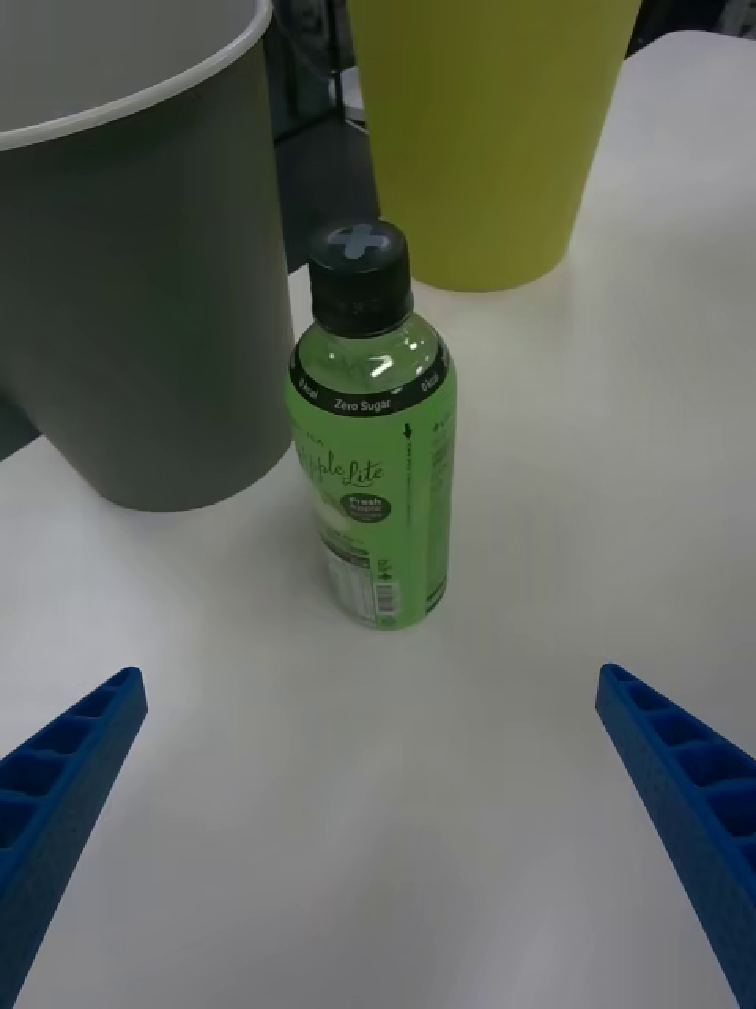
From the camera, how far is the green bin located at 487,126, in mm? Answer: ~386 millimetres
Judging by the image, how wide do you think the plastic bottle located at 375,473 is, in mm? Answer: ~60 millimetres
